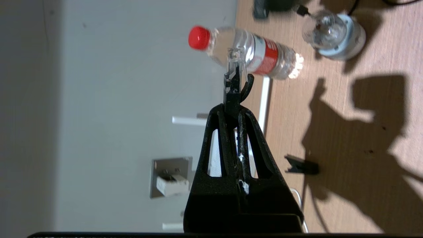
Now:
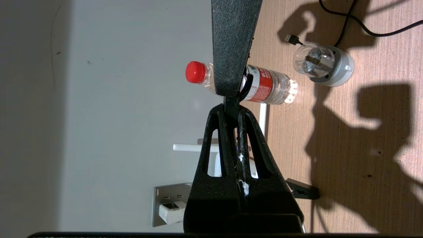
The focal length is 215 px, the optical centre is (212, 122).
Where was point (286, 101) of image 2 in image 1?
[290, 76]
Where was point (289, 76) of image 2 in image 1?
[296, 50]
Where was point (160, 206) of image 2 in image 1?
[158, 178]
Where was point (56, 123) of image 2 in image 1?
[51, 89]
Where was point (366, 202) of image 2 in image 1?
[366, 178]
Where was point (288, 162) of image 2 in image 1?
[289, 138]
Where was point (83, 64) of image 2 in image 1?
[78, 27]
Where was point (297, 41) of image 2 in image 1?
[306, 12]
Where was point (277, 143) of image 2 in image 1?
[279, 120]
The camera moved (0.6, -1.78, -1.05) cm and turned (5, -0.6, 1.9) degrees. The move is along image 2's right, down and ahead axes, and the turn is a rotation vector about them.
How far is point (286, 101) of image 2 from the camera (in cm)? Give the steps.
Same point in image 1: (290, 76)
Lens distortion: small
Corrected for the turn = (290, 76) rotated by (-5, 0.6, -1.9) degrees = (290, 93)
Disparity in y = 93 - 101 = -8 px, too small to triangulate
Depth by eye ≈ 44.1 cm
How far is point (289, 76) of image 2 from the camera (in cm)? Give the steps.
Same point in image 1: (296, 50)
Lens distortion: small
Corrected for the turn = (296, 50) rotated by (-5, 0.6, -1.9) degrees = (294, 67)
Disparity in y = 67 - 76 = -9 px, too small to triangulate
Depth by eye ≈ 47.0 cm
